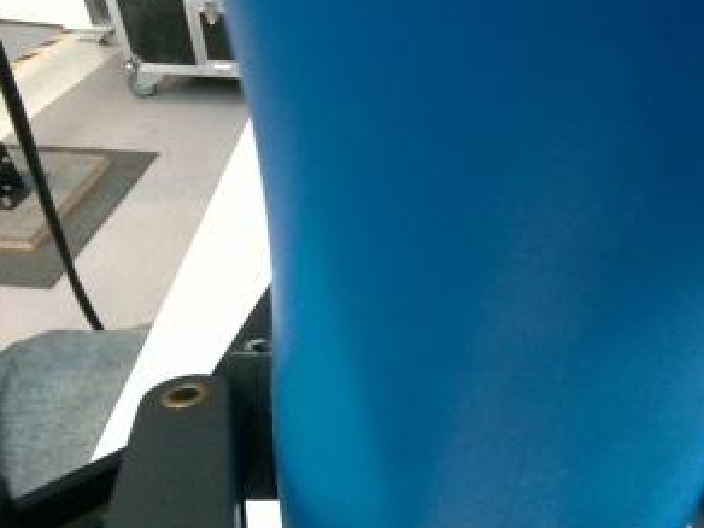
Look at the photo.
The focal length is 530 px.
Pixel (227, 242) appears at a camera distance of 284mm.
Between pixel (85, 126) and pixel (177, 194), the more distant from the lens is pixel (85, 126).
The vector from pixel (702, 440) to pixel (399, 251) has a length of 44mm.
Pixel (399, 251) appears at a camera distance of 47mm.
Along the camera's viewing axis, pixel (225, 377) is 83mm out.
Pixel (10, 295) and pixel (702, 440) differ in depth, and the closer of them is pixel (702, 440).
